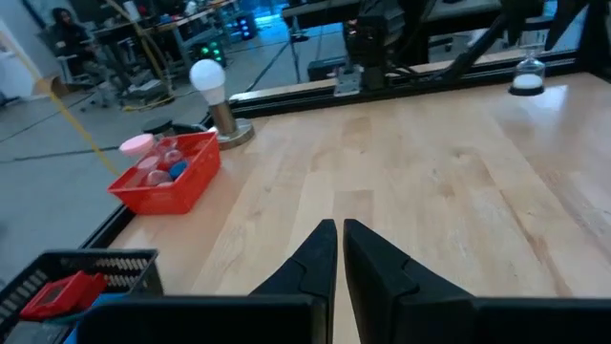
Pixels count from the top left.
Estimate how far from the lens the spot at pixel [137, 18] is. Give it in cm. Leave out the unit.
347.0
Can you tell if the spot at pixel [310, 32] is closer to the camera than the spot at pixel [99, 25]? Reply YES or NO.
YES
Straight-line distance, the spot at pixel [99, 25] to the spot at pixel [562, 288], in cm? Leave out the unit.
444.1
I need the actual distance from the spot at pixel [37, 311] to the spot at pixel [452, 85], not the on-screen one. Give it in cm. Leave out the unit.
66.3
